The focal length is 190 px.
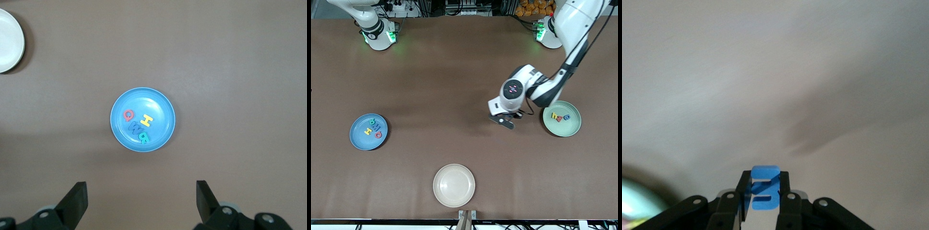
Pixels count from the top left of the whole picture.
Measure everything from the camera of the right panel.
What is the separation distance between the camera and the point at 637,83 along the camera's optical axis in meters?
0.203

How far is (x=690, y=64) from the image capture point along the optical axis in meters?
0.192

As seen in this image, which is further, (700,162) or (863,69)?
(700,162)

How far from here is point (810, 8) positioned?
16.8cm

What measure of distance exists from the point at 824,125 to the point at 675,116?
0.560 feet

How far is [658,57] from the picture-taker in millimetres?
192

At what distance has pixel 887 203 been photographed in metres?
0.233

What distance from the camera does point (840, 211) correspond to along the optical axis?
0.102 meters

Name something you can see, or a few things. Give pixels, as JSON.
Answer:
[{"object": "bright blue letter", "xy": [765, 194]}]

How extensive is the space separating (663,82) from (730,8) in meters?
0.106

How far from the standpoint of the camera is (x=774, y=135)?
0.696ft

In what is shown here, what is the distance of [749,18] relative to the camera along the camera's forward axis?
0.572 feet

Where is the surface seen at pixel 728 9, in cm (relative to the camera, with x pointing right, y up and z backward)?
(-4.6, 10.1, -17.3)

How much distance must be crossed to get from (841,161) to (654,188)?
0.248 metres

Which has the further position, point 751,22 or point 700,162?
point 700,162

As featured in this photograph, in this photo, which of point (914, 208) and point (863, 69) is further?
point (914, 208)

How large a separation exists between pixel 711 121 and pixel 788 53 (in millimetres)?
113

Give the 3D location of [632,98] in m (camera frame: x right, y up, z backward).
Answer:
(-0.165, 0.021, -0.210)
